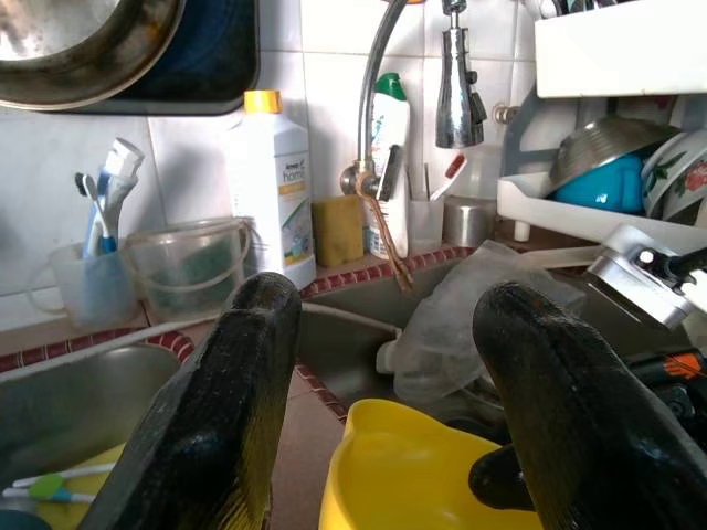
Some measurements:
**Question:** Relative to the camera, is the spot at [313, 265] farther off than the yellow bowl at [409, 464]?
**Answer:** Yep

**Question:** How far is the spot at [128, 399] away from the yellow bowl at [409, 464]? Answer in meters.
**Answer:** About 0.358 meters apart.

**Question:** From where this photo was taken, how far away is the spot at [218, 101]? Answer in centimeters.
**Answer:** Estimated at 48.9 centimeters.

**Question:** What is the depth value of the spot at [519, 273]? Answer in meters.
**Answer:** The depth is 0.566 meters.

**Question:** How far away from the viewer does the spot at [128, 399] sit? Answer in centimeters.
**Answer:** It's 45.4 centimeters away.

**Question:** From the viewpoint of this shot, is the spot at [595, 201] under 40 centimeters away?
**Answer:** Nope

